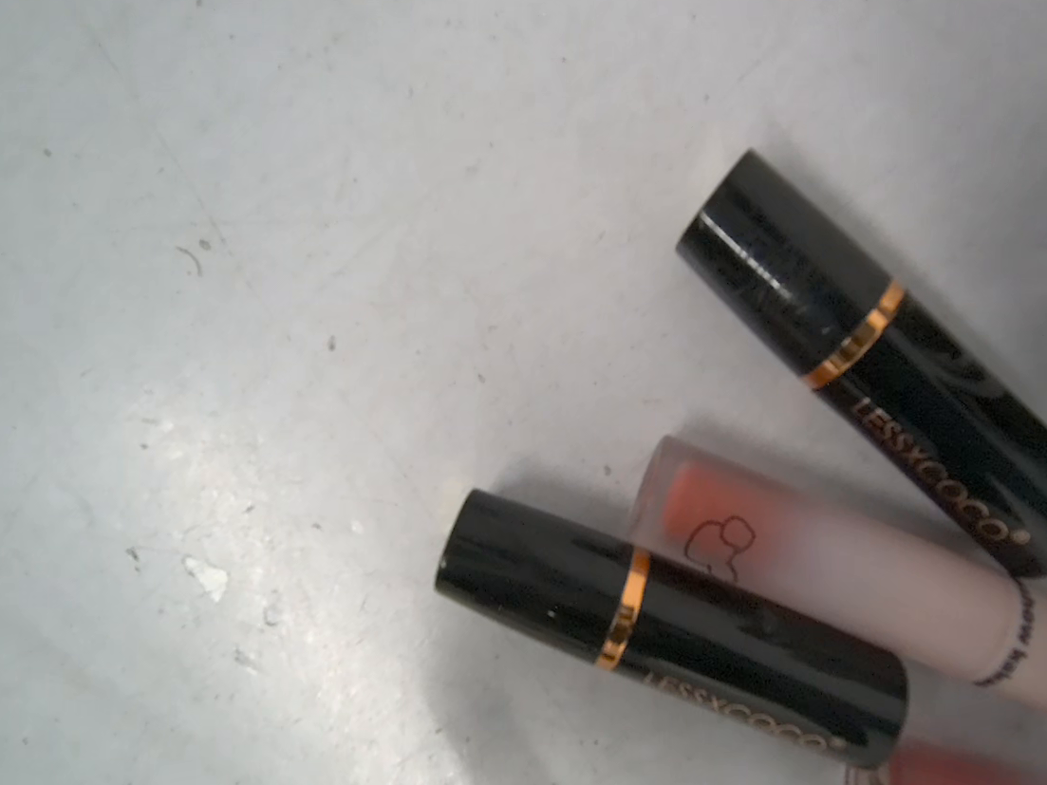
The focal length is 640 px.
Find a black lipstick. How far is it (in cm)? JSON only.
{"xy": [585, 591], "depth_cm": 10.1}
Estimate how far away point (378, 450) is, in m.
0.118
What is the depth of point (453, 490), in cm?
11.8
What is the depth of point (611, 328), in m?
0.115
